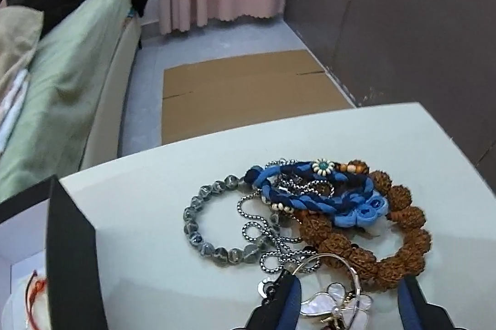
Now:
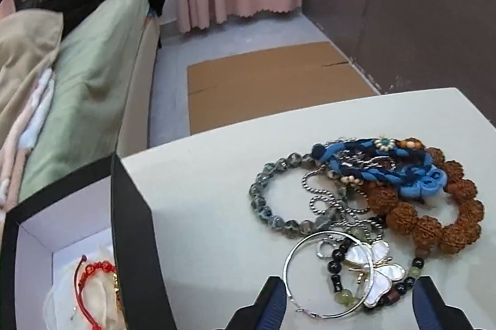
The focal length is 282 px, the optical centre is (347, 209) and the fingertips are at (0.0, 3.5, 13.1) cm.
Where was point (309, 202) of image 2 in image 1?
[242, 228]
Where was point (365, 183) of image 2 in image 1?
[296, 211]
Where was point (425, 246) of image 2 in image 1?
[358, 281]
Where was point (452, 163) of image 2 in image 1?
[399, 189]
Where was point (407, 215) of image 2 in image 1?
[337, 248]
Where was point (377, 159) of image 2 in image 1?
[313, 184]
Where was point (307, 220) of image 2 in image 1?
[235, 249]
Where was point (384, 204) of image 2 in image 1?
[314, 235]
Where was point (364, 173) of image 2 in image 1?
[294, 201]
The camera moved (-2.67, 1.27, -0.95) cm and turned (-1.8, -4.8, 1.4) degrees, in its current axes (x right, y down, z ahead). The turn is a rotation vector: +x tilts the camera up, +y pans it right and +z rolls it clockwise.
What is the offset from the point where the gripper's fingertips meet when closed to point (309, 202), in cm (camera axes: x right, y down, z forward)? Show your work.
Same point in image 1: (242, 228)
Lens distortion: too large to triangulate
Estimated depth ≈ 18.1 cm
Right of the camera = (x - centre x) * depth / focal length = (309 - 347) * 18.1 / 282 = -2.4 cm
Down from the camera = (y - centre y) * depth / focal length = (202 - 209) * 18.1 / 282 = -0.4 cm
Offset = (right, down, depth) - fingertips = (-2.4, -0.4, 18.1) - (0.0, 3.5, 13.1) = (-2.4, -3.9, 5.0) cm
Would the fingertips close on that exact spot? no
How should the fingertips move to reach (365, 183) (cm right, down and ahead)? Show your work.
Same point in image 1: (296, 211)
Lens distortion: small
Corrected for the turn = (296, 211) rotated by (1.8, 4.8, -1.4) degrees = (320, 203)
Shift in x = 320 - 365 = -45 px
Pixels from centre = 320 - 347 = -27 px
Depth = (focal length * move right - pixels from centre * move ahead) / shift = (282 * (-2.67) - (-27) * (-0.95)) / (-45) = (-752.94 - 25.65) / (-45) = -778.59 / (-45) = 17.3 cm
Right of the camera = (x - centre x) * depth / focal length = (365 - 347) * 17.3 / 282 = 1.1 cm
Down from the camera = (y - centre y) * depth / focal length = (183 - 209) * 17.3 / 282 = -1.6 cm
Offset = (right, down, depth) - fingertips = (1.1, -1.6, 17.3) - (0.0, 3.5, 13.1) = (1.1, -5.1, 4.2) cm
Would the fingertips close on that exact spot? no
